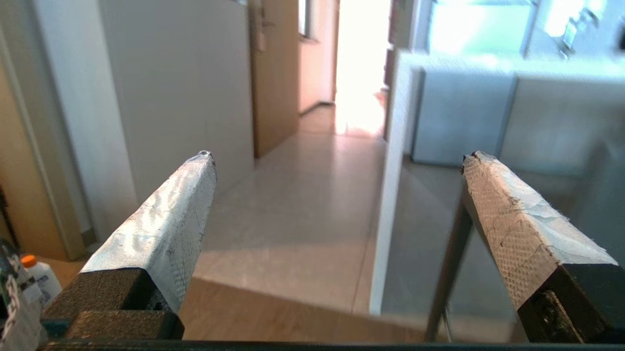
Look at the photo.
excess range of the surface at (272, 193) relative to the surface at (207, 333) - 3.0 feet.
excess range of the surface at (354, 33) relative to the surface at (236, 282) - 11.1 feet.
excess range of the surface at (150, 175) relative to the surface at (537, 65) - 2.1 feet.
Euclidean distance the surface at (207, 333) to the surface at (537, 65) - 3.7 feet.
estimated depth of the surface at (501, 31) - 6.7 feet.
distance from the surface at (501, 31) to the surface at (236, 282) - 7.2 feet.
